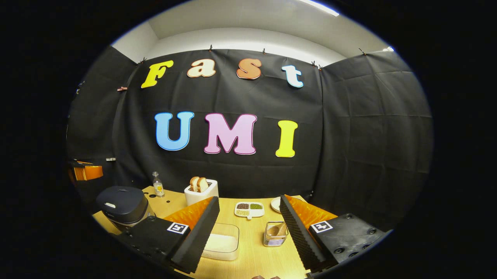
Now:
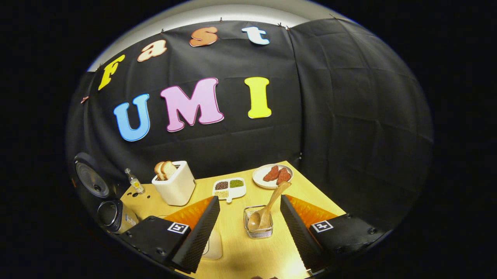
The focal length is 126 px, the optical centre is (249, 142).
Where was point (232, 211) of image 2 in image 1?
[251, 226]
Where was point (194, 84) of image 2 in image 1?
[237, 117]
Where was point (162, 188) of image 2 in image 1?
[194, 198]
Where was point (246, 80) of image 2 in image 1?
[279, 122]
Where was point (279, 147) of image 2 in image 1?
[295, 183]
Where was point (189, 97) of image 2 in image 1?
[230, 128]
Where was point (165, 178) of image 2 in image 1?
[198, 190]
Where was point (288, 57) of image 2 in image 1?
[316, 101]
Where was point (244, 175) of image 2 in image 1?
[263, 201]
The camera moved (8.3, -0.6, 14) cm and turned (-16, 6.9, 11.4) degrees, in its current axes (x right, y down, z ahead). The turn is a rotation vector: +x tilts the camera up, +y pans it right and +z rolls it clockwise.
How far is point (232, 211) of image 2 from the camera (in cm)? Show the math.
Match in image 1: (251, 226)
Lens distortion: too large to triangulate
Depth by eye: about 41.3 cm
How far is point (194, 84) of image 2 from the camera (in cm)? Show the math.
Match in image 1: (237, 117)
Lens distortion: too large to triangulate
Depth by eye: about 63.6 cm
